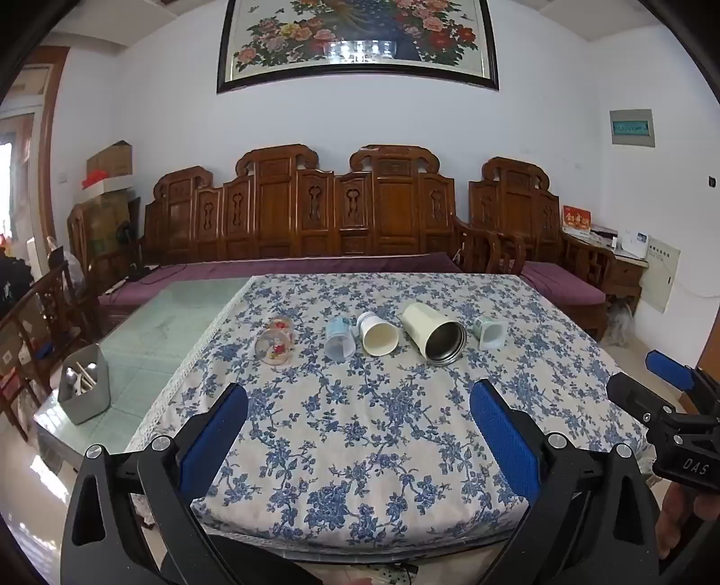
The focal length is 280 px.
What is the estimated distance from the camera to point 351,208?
1.513 metres

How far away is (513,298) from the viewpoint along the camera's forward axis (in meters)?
0.764

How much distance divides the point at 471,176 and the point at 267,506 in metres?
1.802

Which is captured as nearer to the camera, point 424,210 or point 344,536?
point 344,536

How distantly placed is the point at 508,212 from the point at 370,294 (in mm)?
1257

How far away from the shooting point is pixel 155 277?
4.310 feet

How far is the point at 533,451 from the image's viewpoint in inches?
2.47

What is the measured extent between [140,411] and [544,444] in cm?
55.9

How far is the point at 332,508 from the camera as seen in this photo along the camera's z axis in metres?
0.256

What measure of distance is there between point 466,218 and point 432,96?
81.5cm

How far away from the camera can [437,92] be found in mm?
1272

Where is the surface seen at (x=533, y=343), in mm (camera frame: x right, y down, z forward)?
(404, 87, 547)

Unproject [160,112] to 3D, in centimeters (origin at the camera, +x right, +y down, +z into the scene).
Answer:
(-145.0, -141.0, 123.8)

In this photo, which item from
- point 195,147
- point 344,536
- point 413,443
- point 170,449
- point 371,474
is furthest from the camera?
point 195,147

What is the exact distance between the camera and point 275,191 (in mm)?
1491

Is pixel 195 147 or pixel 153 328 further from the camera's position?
pixel 195 147

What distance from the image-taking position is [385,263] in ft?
4.569

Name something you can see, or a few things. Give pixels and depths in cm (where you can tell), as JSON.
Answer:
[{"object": "see-through pale blue plastic cup", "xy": [340, 338]}, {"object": "cream paper cup", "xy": [378, 335], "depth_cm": 52.4}, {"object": "small grey box", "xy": [84, 389]}, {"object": "big framed flower painting", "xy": [360, 40]}, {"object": "small pale green square cup", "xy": [488, 332], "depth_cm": 52.6}, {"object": "bare green glass tabletop", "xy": [162, 328]}]
